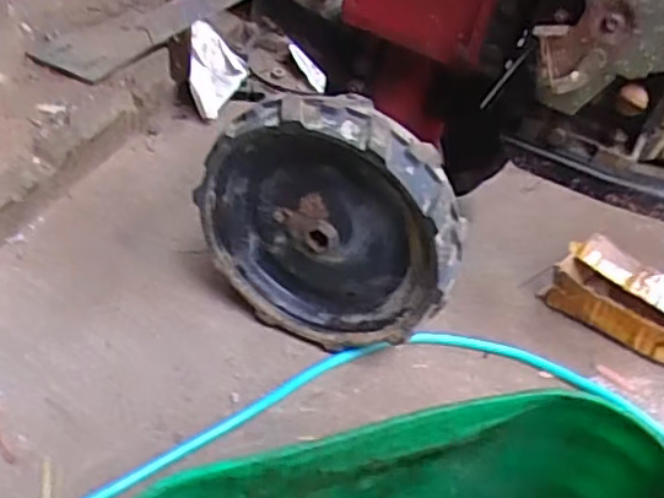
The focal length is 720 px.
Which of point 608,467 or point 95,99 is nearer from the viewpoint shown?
point 608,467

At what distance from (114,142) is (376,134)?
1.898ft

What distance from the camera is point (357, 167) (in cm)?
72.1

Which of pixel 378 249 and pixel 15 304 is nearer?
pixel 378 249

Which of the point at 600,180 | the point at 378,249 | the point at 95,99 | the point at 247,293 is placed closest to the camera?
the point at 600,180

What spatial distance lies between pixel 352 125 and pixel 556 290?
1.341 feet

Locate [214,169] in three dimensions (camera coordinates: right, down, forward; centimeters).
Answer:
(-13.0, -8.7, 79.8)

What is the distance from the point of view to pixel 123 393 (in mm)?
798

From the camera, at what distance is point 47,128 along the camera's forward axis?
3.497 feet

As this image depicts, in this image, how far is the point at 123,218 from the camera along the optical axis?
3.387 ft

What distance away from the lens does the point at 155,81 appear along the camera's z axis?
1.212 metres

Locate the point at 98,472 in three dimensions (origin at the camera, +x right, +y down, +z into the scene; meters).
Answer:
(-0.233, 0.224, 0.729)

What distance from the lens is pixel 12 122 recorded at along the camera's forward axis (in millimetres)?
1078

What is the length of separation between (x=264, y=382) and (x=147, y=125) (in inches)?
21.69

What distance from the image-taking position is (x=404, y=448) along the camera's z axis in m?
0.386

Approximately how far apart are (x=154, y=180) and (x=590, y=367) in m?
0.679

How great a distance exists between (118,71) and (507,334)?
2.456 ft

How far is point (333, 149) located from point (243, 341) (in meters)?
0.284

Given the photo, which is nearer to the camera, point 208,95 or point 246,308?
point 246,308

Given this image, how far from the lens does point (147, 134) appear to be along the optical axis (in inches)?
46.53

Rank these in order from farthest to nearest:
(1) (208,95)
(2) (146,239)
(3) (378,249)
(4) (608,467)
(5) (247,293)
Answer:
(1) (208,95), (2) (146,239), (5) (247,293), (3) (378,249), (4) (608,467)

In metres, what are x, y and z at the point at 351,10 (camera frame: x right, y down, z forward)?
(0.021, -0.257, 0.777)

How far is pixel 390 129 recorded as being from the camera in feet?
2.300
